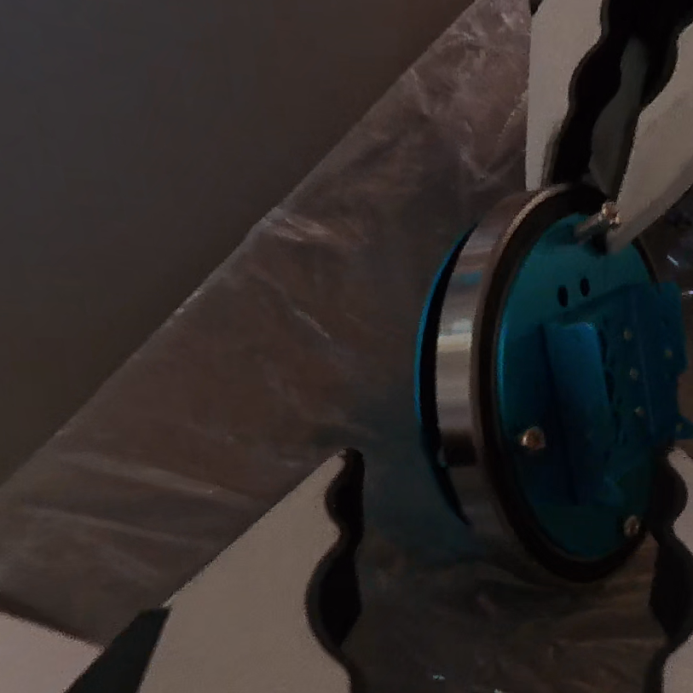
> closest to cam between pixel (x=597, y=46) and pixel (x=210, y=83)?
The closer one is pixel (x=597, y=46).
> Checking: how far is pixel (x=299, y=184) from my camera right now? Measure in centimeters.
20.8 cm or so.
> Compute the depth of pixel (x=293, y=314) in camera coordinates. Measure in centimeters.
Somewhere near 18.5 cm.
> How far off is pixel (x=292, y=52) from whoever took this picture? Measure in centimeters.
It's roughly 23.3 cm from the lens.
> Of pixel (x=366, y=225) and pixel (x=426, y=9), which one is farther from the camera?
Pixel (x=426, y=9) is the farther one.
